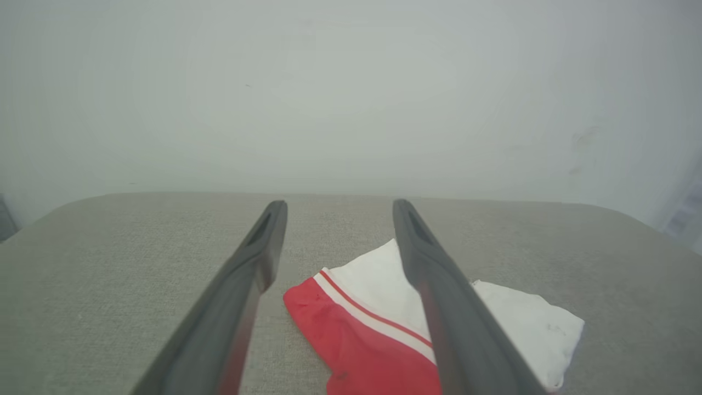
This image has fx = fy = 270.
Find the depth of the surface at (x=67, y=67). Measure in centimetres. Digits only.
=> 48.5
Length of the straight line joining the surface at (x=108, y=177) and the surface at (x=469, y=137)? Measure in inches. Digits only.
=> 32.8
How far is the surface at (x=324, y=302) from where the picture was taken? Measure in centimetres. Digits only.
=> 24.1
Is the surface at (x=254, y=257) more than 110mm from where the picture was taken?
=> Nope
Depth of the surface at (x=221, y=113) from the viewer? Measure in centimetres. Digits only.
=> 55.3
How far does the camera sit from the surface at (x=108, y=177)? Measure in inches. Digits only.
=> 23.0
